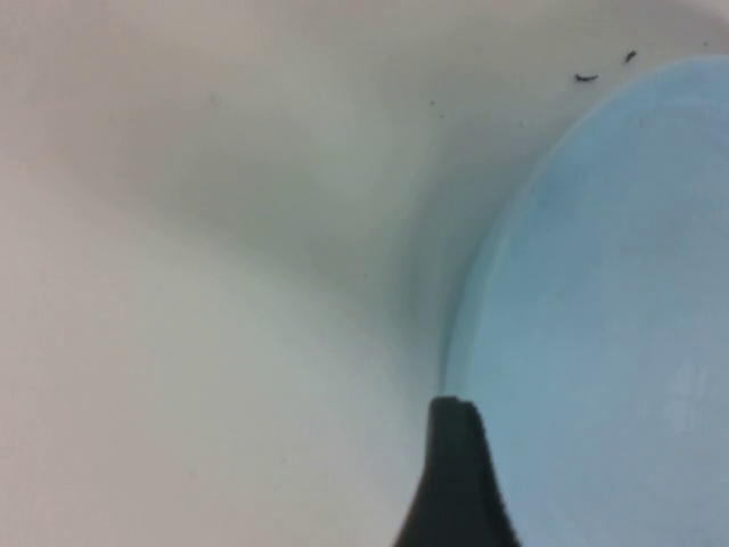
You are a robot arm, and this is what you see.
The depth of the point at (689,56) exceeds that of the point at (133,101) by 98 mm.
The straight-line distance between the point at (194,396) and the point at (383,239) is 71 mm.
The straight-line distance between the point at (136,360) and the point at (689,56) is 236 mm.
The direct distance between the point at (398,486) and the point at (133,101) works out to 130 mm.
